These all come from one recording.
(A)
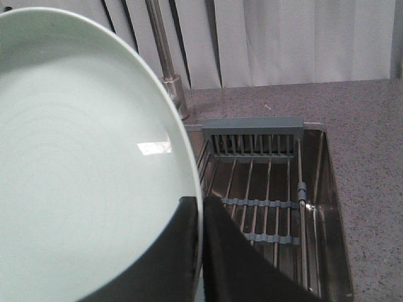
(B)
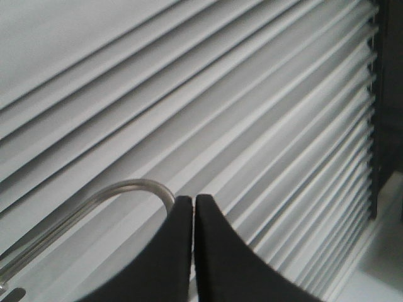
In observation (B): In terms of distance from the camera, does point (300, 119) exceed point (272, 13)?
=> yes
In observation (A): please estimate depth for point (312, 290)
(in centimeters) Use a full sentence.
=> From the look of it, point (312, 290) is 35.6 cm from the camera.
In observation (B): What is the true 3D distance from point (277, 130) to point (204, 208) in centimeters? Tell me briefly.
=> As the crow flies, point (277, 130) to point (204, 208) is 105.5 cm.
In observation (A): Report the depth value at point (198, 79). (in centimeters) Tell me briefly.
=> Point (198, 79) sits 76.8 cm from the camera.
